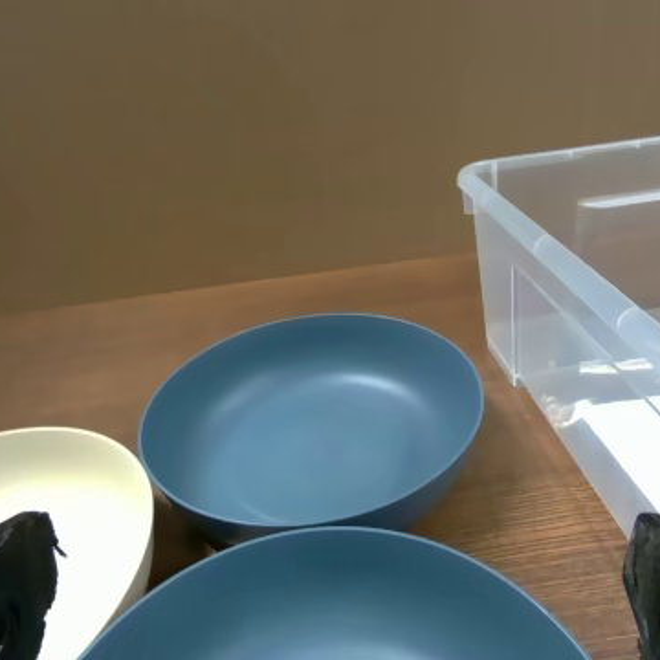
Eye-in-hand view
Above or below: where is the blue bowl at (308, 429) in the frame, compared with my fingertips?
above
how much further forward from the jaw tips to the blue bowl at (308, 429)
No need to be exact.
26 centimeters
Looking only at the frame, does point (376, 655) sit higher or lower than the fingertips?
lower
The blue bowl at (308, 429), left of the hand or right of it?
left
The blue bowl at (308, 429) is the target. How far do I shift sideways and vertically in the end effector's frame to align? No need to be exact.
left by 2 centimeters / down by 16 centimeters
